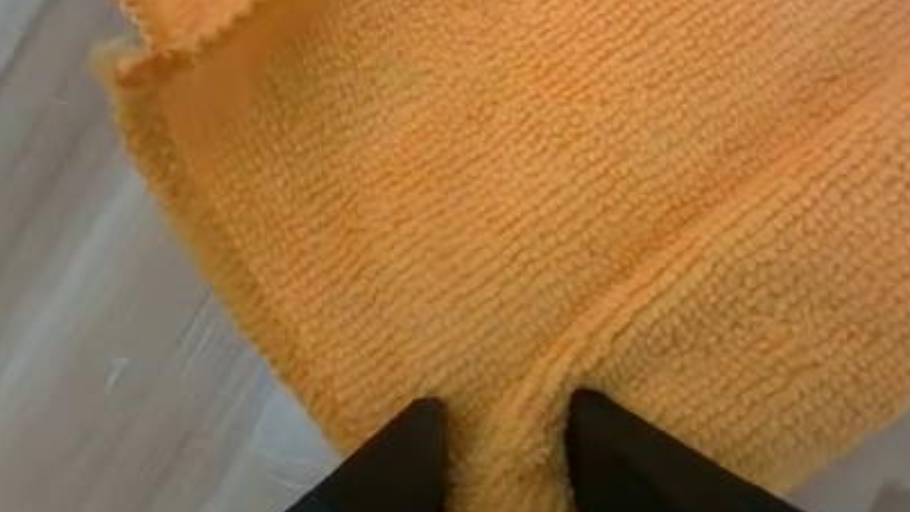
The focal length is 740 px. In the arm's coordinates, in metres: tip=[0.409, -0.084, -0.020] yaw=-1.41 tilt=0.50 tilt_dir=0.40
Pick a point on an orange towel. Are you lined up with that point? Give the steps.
Orange towel: pixel (503, 397)
Spot straight below the gripper: (504, 428)
Error right in the image ≈ 0.000 m
Error up in the image ≈ 0.005 m
Image right, in the arm's axes = (cos(yaw), sin(yaw)) = (cos(-1.41), sin(-1.41)) = (0.160, -0.987)
Image up, in the arm's axes = (-sin(yaw), cos(yaw)) = (0.987, 0.160)
Move = error right · image right + error up · image up = 0.000 · (0.160, -0.987) + 0.005 · (0.987, 0.160) = (0.005, 0.001) m
Goal = tip + move = (0.409, -0.084) + (0.005, 0.001) = (0.414, -0.083) m
Length of the move = √(0.005² + 0.001²) = 0.005 m
Lined up (within 0.02 m)? 0.005 < 0.02, so yes
